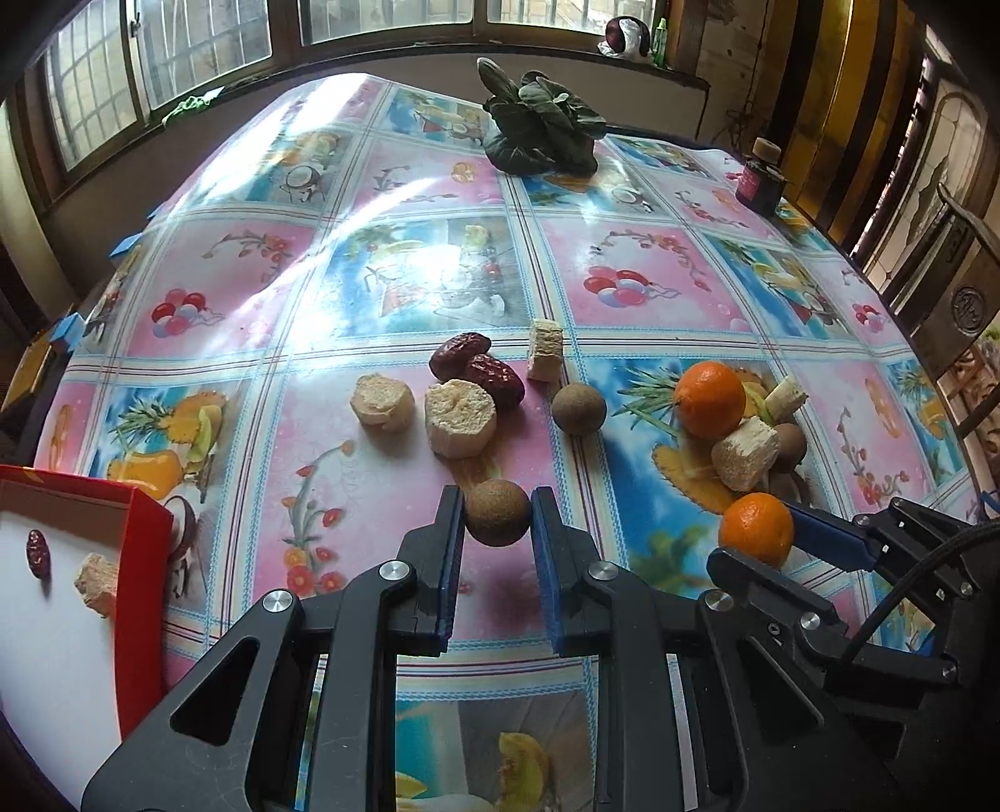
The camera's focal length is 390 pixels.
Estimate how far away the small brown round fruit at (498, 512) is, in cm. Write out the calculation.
True size ~ 2.1 cm
Opposite edges: (498, 478), (498, 547)
Size in pixels = 547 - 478 = 69 px
Distance = focal length * true size / size in pixels = 390 * 2.1 / 69 = 11.9 cm
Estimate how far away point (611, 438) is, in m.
0.164
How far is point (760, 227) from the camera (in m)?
0.315
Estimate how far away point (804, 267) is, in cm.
27.5
